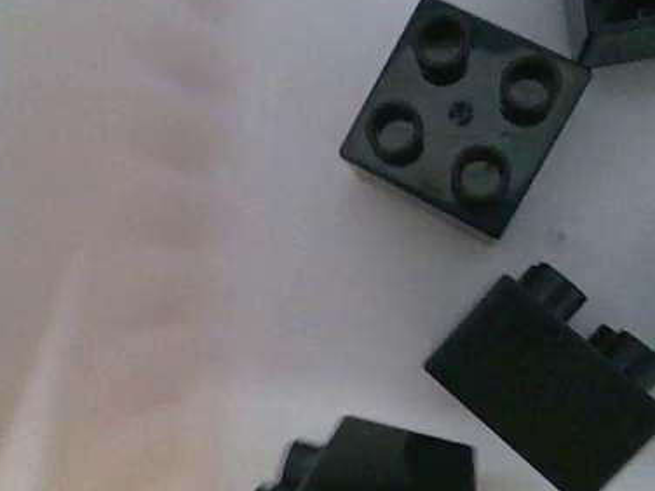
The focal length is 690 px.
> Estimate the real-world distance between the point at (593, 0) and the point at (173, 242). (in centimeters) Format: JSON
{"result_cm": 8.5}
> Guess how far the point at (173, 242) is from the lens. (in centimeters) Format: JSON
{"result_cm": 13.3}
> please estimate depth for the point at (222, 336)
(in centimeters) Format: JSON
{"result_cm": 14.1}
